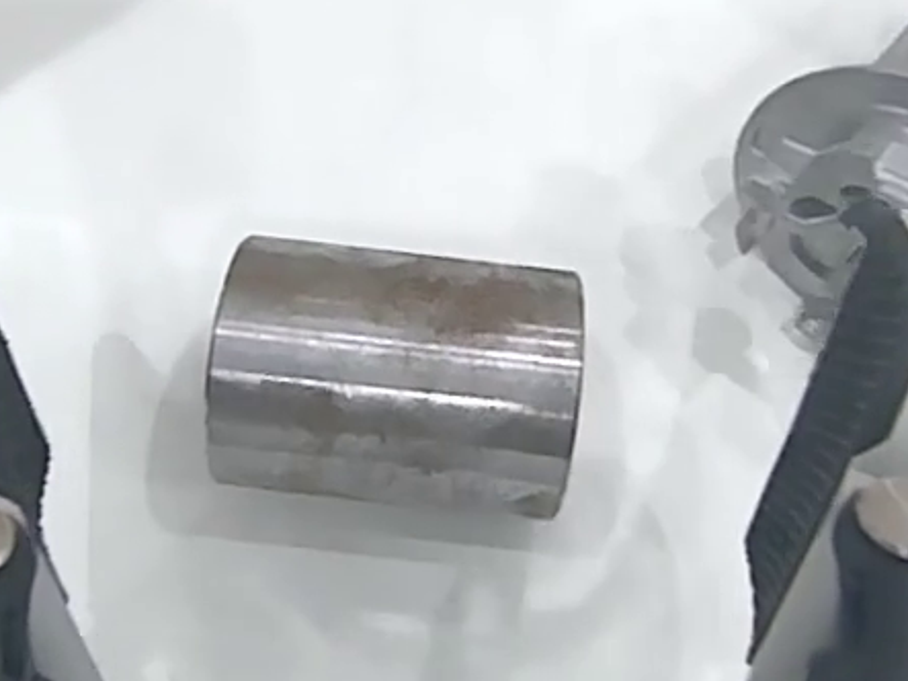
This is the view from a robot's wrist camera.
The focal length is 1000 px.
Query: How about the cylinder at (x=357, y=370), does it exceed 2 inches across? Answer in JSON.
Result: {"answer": false}
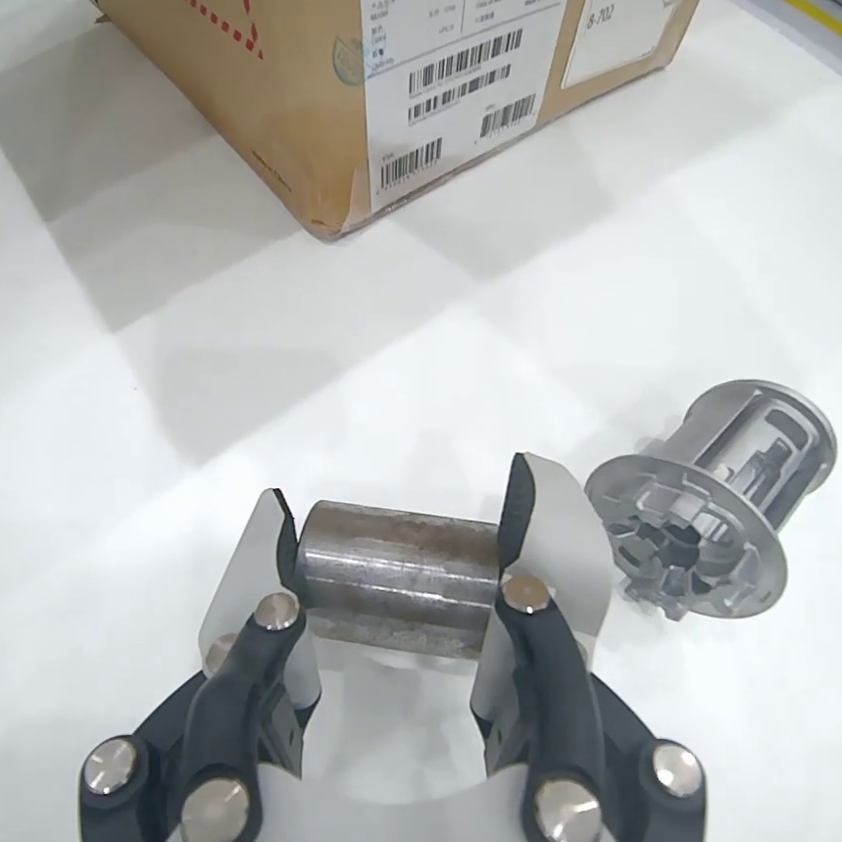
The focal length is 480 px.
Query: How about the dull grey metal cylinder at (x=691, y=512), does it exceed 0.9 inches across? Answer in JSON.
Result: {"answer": true}
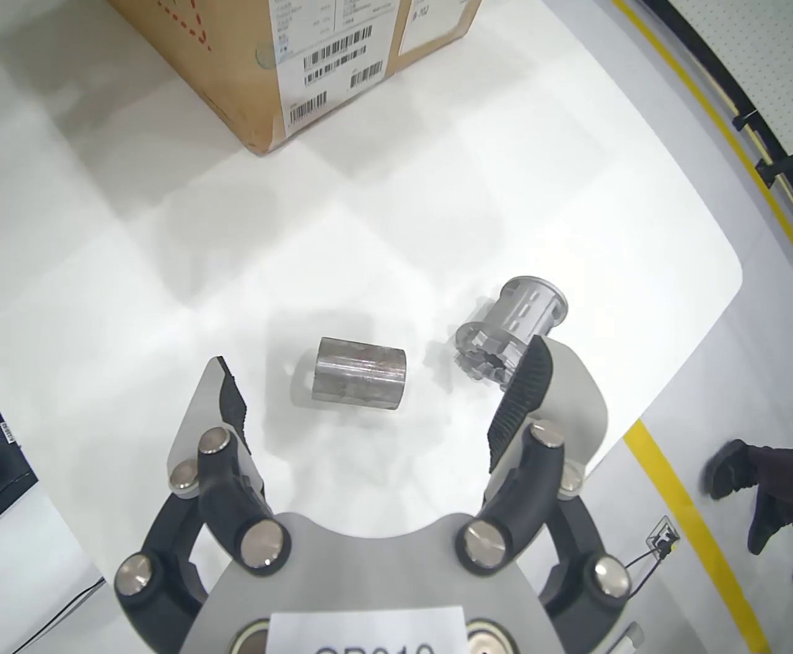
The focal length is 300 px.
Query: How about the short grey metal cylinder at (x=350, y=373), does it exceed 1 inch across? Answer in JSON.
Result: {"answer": true}
